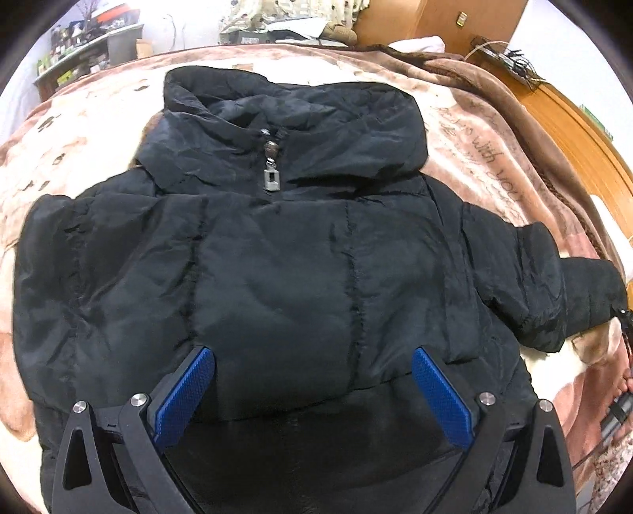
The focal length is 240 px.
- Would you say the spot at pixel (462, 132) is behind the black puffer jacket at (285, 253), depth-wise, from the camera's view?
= yes
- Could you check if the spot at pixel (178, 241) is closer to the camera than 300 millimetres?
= yes
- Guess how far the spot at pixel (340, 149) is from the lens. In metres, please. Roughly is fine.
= 0.20
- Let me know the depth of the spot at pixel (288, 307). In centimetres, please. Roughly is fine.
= 13
